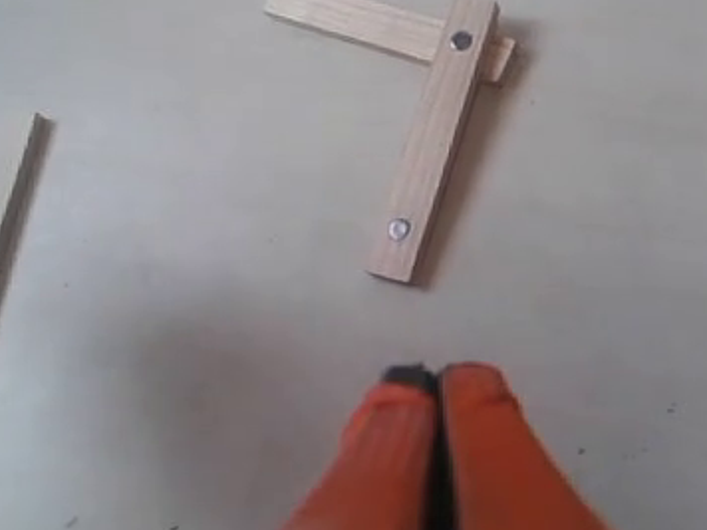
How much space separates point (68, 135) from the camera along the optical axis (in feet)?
1.380

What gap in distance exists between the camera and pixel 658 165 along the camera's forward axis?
32.4 centimetres

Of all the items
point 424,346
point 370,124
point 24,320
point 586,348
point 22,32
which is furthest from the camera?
point 22,32

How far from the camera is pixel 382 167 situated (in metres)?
0.362

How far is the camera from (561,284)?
32.5 centimetres

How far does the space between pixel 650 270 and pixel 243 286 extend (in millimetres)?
147

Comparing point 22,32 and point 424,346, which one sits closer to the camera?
point 424,346

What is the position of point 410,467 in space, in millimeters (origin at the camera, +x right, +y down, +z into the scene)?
(5, 19, 93)

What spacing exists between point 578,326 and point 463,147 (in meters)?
0.079

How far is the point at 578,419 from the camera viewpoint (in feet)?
1.016

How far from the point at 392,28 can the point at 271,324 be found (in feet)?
0.398

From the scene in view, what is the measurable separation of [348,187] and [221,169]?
0.181 feet

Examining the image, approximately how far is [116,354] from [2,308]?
5.8 cm

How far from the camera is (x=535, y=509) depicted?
8.5 centimetres

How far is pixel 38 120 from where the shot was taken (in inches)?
16.80

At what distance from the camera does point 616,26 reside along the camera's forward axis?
34.5 cm

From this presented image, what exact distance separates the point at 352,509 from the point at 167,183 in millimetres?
322

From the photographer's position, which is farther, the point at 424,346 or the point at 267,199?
the point at 267,199

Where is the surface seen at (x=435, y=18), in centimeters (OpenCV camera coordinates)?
(3.1, -9.4, 36.7)

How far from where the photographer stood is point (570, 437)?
12.16 inches

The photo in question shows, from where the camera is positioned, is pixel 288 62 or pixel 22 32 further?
pixel 22 32

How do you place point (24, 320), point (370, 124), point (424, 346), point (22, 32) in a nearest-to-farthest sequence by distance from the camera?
point (424, 346) < point (370, 124) < point (24, 320) < point (22, 32)

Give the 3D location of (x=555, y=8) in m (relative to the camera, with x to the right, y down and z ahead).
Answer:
(0.075, -0.096, 0.356)
